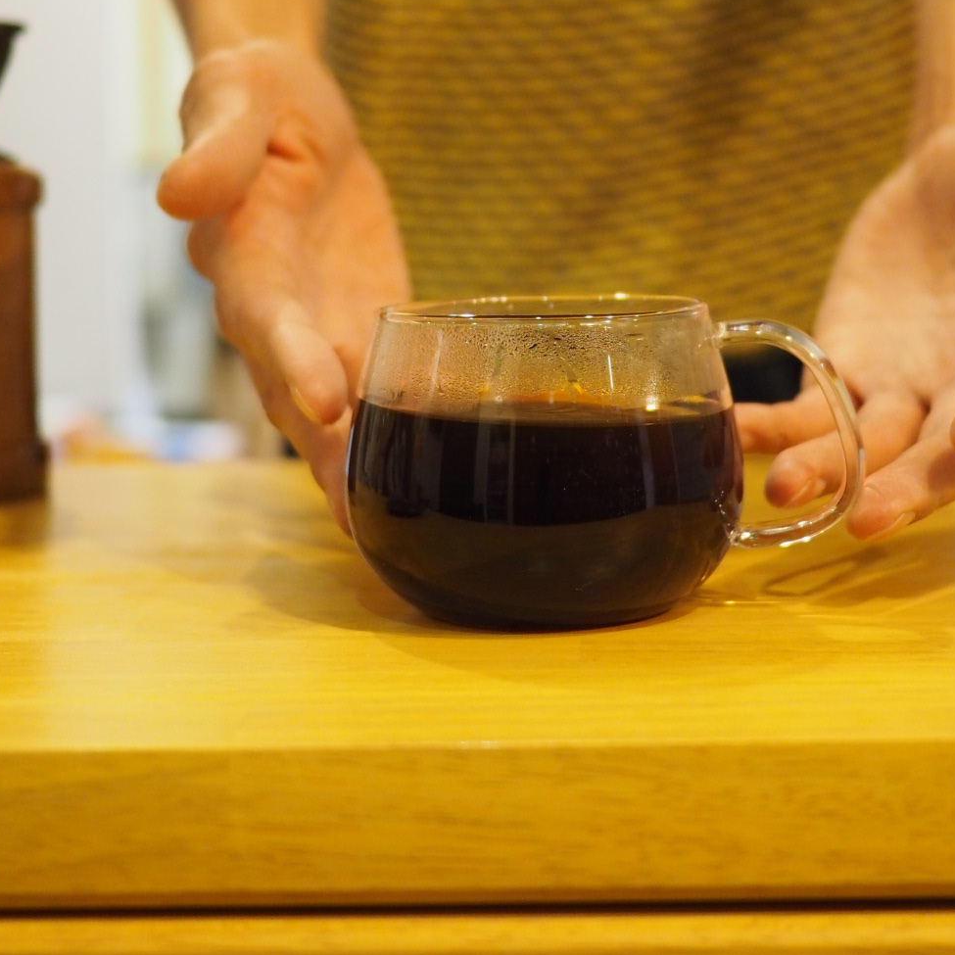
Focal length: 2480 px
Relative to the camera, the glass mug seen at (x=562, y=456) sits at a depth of 55 centimeters.
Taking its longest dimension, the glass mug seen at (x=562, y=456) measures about 12 centimeters.
